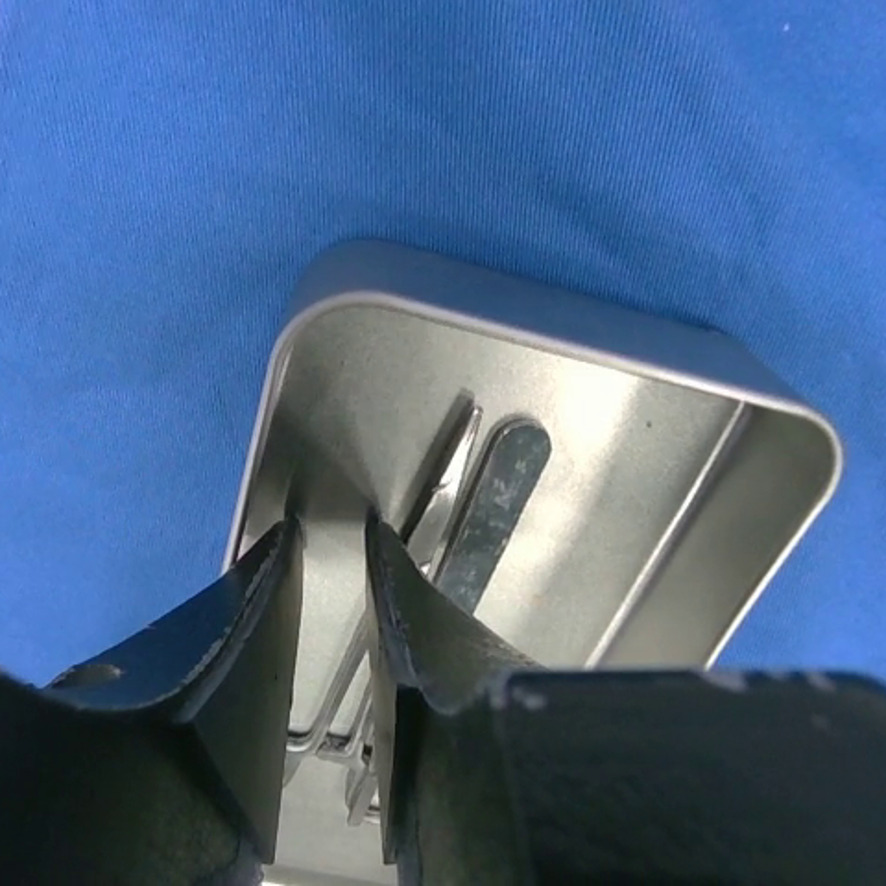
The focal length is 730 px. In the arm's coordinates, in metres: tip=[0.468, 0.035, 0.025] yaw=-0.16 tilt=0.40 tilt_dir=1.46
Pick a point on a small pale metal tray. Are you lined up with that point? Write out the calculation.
Small pale metal tray: pixel (682, 471)
Where the gripper would land: (335, 531)
Offset right in the picture ≈ 0.067 m
Offset up in the picture ≈ 0.015 m
Picture right, in the arm's axes = (cos(yaw), sin(yaw)) = (cos(-0.16), sin(-0.16)) = (0.987, -0.159)
Picture up, in the arm's axes = (-sin(yaw), cos(yaw)) = (0.159, 0.987)
Move = offset right · picture right + offset up · picture up = 0.067 · (0.987, -0.159) + 0.015 · (0.159, 0.987) = (0.069, 0.004) m
New position = tip + move = (0.468, 0.035) + (0.069, 0.004) = (0.537, 0.039) m
Length of the move = √(0.069² + 0.004²) = 0.069 m
Lined up (within 0.02 m)? 0.069 ≥ 0.02, so no
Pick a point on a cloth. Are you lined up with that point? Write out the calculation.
Cloth: pixel (730, 167)
Where the gripper would land: (335, 531)
Offset right in the picture ≈ 0.063 m
Offset up in the picture ≈ 0.071 m
Picture right, in the arm's axes = (cos(yaw), sin(yaw)) = (cos(-0.16), sin(-0.16)) = (0.987, -0.159)
Picture up, in the arm's axes = (-sin(yaw), cos(yaw)) = (0.159, 0.987)
Move = offset right · picture right + offset up · picture up = 0.063 · (0.987, -0.159) + 0.071 · (0.159, 0.987) = (0.073, 0.060) m
New position = tip + move = (0.468, 0.035) + (0.073, 0.060) = (0.541, 0.095) m
Length of the move = √(0.073² + 0.060²) = 0.094 m
Lined up (within 0.02 m)? 0.094 ≥ 0.02, so no
